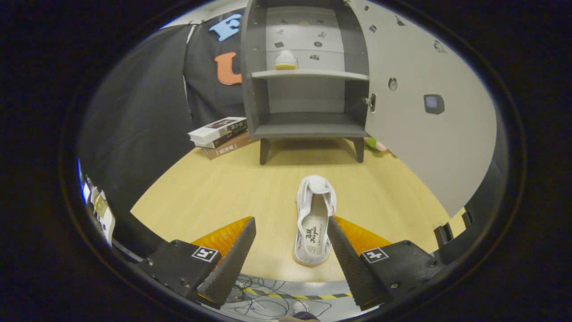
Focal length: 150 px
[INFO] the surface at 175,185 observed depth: 377 mm
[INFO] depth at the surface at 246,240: 113 mm
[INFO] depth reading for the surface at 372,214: 270 mm
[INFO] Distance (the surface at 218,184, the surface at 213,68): 809 mm
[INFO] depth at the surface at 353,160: 481 mm
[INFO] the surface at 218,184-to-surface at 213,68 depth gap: 206 mm
